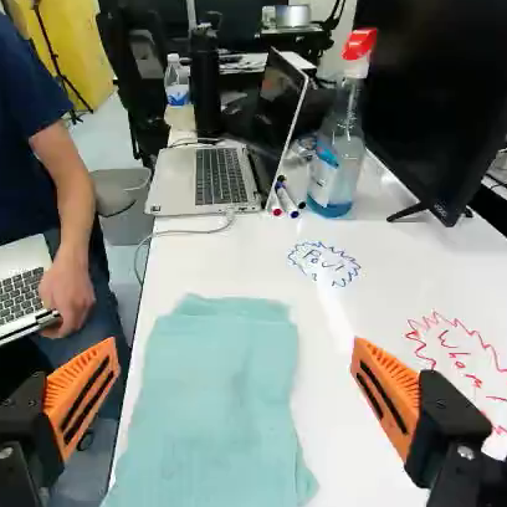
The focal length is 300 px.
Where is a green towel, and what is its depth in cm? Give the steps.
Position in the image: (211, 424)
Endpoints: (136, 404), (300, 452)
Apparent size = √((300 - 136)² + (452 - 404)²) = 171 px
True size ≈ 16.2 cm
Distance = focal length · true size / apparent size = 300 · 16.2 / 171 = 28.4 cm
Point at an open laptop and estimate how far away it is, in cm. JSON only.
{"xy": [208, 179], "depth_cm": 64.5}
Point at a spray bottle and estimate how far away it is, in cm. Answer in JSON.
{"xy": [337, 169], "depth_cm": 48.7}
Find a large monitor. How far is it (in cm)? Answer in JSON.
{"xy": [466, 82], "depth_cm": 38.9}
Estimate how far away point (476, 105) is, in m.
0.378
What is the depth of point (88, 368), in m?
0.149
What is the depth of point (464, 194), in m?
0.424
